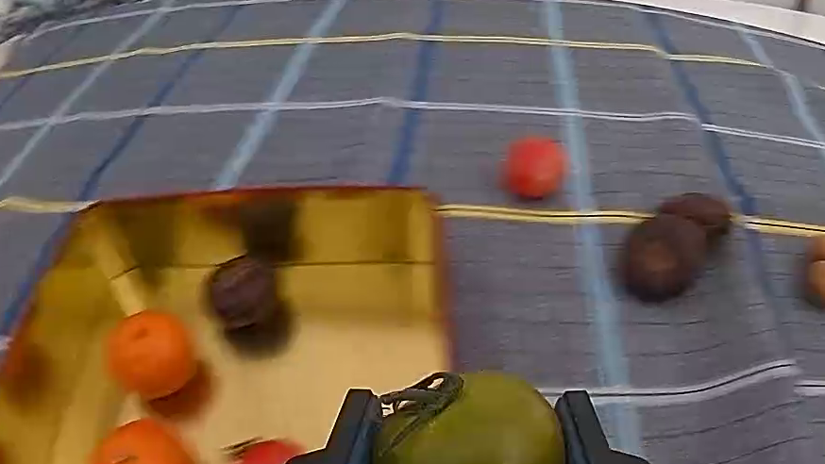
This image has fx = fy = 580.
Seen from the camera, which direction should I sweep my arm to get from the red fruit at pixel column 532, row 165 over to the dark brown round fruit at pixel column 664, row 250: left or right? right
Would the dark brown round fruit at pixel column 664, row 250 need a longer hook than the green fruit at pixel column 470, row 463 to pull it in to the camera? yes
If the red fruit at pixel column 532, row 165 were picked up and set down right beside the green fruit at pixel column 470, row 463, would it have moved mostly away from the camera or toward the camera? toward the camera
From the camera's view, which side of the dark brown round fruit at pixel column 664, row 250 should you push, right or left, to slide it away from the red fruit at pixel column 532, row 165? left
